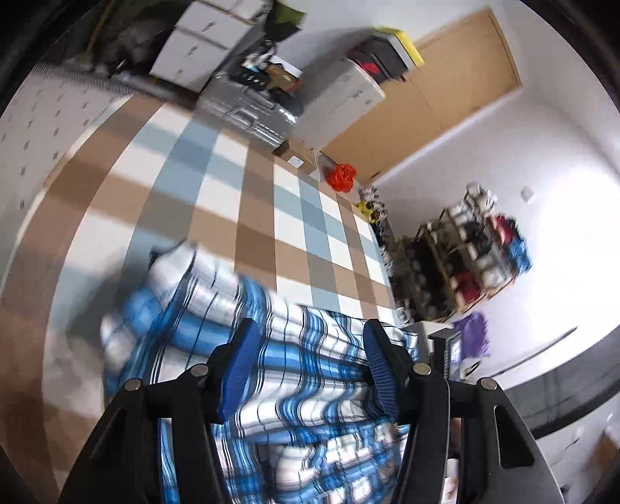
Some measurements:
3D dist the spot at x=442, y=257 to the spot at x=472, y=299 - 0.39 meters
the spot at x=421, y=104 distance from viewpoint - 1.63 meters
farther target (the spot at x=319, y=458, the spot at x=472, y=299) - The spot at x=472, y=299
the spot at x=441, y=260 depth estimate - 1.53 meters
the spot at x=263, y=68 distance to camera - 0.88 meters
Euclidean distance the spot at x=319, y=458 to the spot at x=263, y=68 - 1.43 meters
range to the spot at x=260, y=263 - 0.35 meters
